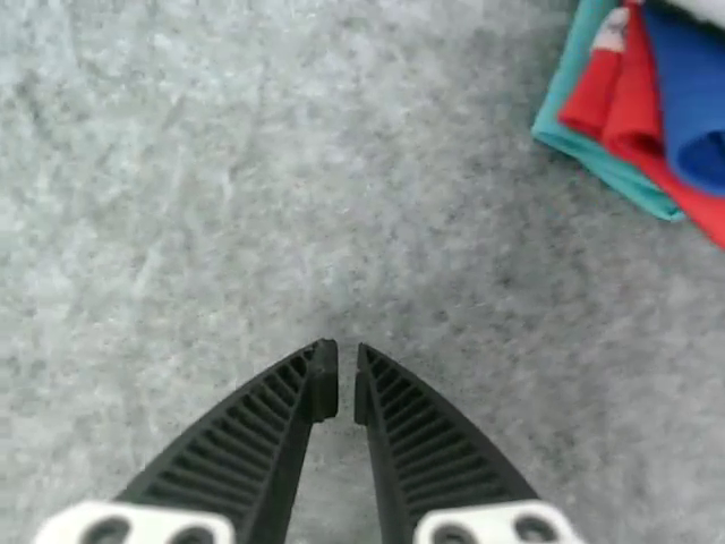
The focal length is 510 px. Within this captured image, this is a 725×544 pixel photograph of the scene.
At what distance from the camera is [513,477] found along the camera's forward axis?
86 mm

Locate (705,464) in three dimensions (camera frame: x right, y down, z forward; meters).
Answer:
(0.089, 0.051, 0.137)

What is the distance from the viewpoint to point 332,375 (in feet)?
0.38

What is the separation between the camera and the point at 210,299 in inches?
5.30

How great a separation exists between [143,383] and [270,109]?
0.08 metres

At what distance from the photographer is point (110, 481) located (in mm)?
131

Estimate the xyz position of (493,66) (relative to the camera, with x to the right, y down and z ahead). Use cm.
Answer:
(3.3, -5.7, 14.1)

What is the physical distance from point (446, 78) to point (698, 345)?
10.0cm

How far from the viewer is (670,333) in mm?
139

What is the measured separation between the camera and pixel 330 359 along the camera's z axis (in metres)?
0.12

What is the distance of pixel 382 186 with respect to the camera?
0.14 meters

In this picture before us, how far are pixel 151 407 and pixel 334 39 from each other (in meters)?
0.11

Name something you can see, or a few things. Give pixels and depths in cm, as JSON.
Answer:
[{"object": "teal shirt", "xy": [589, 142], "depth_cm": 12.7}, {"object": "blue shirt", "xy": [690, 78], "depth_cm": 9.5}, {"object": "red shirt", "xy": [617, 98], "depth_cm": 11.0}]

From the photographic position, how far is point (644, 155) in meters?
0.11

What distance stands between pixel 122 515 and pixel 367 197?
9.2cm
